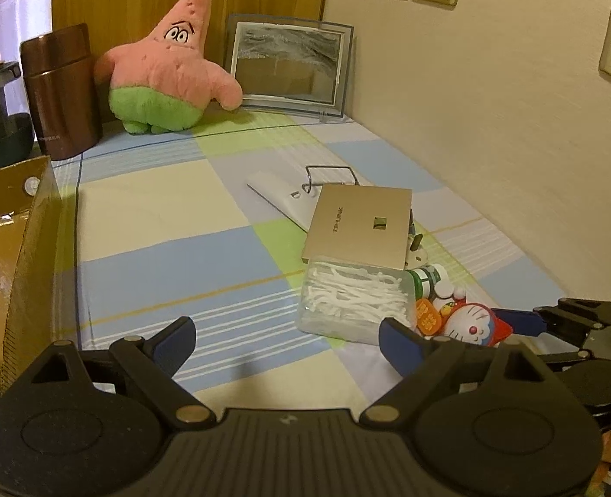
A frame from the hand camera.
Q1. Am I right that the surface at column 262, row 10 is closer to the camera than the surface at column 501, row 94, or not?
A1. No

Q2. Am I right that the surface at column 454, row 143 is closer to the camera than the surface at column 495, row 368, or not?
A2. No

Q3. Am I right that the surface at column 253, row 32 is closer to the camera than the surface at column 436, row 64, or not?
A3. No

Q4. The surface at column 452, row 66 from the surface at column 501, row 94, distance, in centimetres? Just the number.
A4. 8.4

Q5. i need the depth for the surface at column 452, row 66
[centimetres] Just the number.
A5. 35.9

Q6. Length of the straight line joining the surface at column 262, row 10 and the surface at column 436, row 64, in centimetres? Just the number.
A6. 32.8

